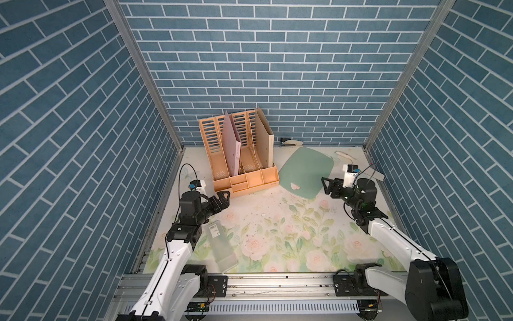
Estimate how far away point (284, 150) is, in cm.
122.4
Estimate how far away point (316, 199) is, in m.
1.000
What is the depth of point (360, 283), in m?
0.673
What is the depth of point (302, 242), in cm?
86.2
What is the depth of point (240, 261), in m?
0.815
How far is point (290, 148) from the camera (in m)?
1.232
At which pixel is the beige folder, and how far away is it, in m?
(264, 146), 0.974 m
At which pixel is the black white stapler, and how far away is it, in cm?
(294, 143), 123.7 cm
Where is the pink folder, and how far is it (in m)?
(232, 155), 0.922 m
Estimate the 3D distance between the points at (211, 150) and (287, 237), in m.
0.632
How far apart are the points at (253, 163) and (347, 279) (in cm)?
70.6
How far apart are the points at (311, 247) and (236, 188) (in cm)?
43.7
